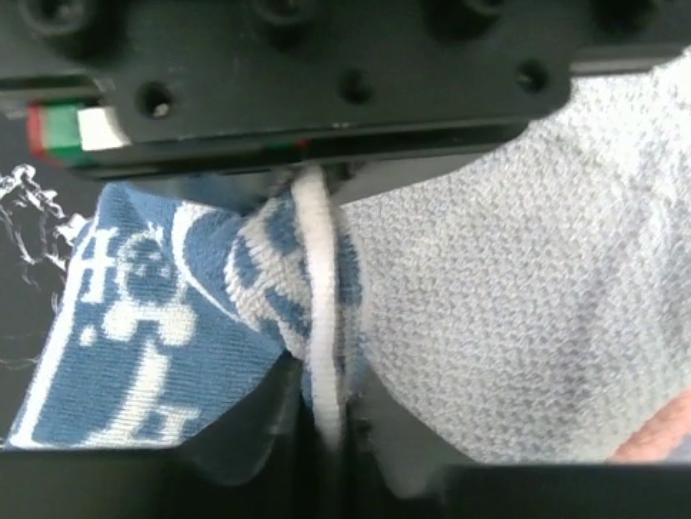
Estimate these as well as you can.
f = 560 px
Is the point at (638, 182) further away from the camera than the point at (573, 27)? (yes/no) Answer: yes
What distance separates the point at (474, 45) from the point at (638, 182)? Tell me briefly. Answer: It's about 0.154m.
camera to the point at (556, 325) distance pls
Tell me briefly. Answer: The camera is 0.182m from the point at (556, 325).
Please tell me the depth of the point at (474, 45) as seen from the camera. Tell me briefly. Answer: 0.063m, roughly.
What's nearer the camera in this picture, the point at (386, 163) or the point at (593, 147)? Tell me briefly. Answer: The point at (386, 163) is in front.
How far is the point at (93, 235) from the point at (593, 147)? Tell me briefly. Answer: Roughly 0.174m.
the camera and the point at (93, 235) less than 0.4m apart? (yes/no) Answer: yes
